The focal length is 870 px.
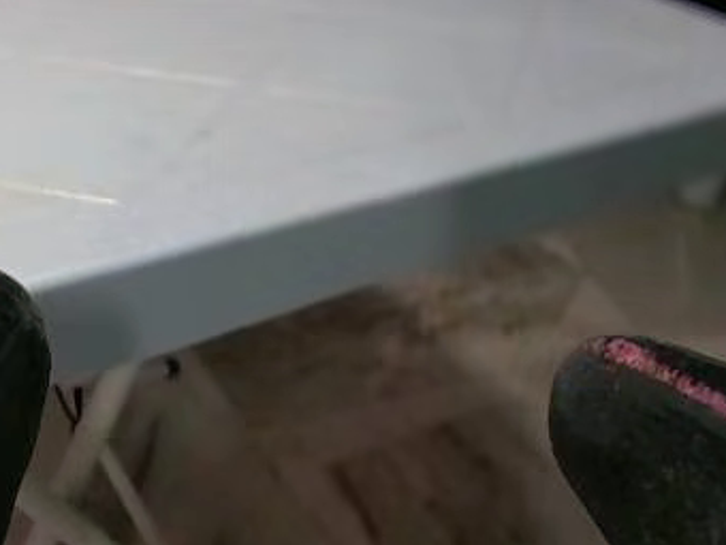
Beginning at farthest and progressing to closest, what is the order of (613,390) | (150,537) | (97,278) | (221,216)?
1. (150,537)
2. (221,216)
3. (97,278)
4. (613,390)

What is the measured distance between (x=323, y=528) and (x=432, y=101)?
817 millimetres

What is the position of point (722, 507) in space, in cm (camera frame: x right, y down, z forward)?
(3.0, 2.0, 7.6)

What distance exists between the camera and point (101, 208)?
254mm

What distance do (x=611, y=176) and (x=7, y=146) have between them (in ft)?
0.74

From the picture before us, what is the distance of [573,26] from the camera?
461mm

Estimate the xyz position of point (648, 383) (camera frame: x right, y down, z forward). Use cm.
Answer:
(2.7, 1.1, 8.8)

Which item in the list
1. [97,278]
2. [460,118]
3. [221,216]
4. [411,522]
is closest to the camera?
[97,278]

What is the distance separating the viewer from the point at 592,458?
0.10m

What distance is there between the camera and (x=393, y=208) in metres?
0.29

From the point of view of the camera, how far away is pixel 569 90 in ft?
1.25

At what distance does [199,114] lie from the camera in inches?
12.69

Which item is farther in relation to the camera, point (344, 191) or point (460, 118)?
point (460, 118)

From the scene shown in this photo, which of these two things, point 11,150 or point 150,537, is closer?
point 11,150

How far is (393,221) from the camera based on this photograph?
0.29 meters

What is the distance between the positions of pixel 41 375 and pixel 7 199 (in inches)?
6.65

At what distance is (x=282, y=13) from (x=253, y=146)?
156 mm

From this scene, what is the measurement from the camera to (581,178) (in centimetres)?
34.2

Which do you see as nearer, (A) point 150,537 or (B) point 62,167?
(B) point 62,167

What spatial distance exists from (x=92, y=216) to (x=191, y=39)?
16.4 cm

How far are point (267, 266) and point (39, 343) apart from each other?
0.566ft

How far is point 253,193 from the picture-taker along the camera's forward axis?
10.90 inches

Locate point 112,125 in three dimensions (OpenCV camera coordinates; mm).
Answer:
(-88, -52, 301)
